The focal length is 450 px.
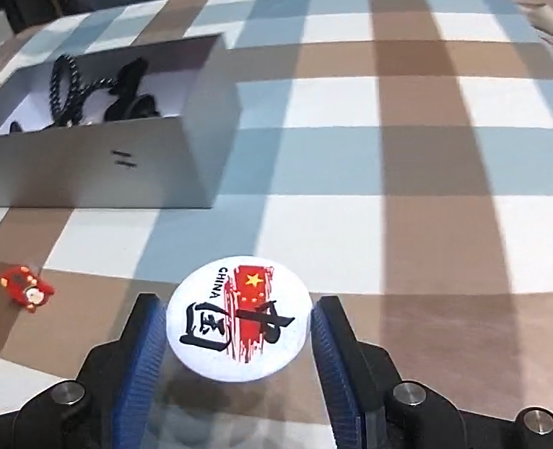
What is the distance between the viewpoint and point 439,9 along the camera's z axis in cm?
38.9

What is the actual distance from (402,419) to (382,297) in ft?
0.415

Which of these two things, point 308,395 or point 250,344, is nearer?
point 250,344

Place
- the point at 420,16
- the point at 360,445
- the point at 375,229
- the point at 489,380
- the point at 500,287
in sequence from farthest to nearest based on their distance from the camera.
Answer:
the point at 420,16 → the point at 375,229 → the point at 500,287 → the point at 489,380 → the point at 360,445

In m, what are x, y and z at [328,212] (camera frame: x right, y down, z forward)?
(0.028, -0.006, 0.238)

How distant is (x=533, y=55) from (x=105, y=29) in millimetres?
478

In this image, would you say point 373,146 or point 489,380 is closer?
point 489,380

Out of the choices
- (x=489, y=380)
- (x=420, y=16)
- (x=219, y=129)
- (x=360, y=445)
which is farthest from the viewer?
(x=420, y=16)

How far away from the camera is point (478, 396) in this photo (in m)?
0.160

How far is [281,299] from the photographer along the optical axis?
0.397 ft

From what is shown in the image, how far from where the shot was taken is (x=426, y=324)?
186 mm

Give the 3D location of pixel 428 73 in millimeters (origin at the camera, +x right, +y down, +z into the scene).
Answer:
(118, -112, 312)

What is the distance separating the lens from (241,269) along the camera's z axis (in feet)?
0.411

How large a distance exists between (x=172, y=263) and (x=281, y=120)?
0.129m

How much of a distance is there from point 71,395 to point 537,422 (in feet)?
0.287

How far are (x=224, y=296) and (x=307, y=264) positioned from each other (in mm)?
102

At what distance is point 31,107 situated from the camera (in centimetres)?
32.1

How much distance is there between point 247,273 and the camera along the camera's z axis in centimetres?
12.4

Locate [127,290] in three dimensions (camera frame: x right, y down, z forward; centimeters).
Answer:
(-7.7, 3.5, 22.1)

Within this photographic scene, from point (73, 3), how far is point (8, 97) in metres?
1.747

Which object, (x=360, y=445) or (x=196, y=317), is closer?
(x=360, y=445)

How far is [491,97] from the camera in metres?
0.283

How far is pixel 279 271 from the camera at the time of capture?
0.126m
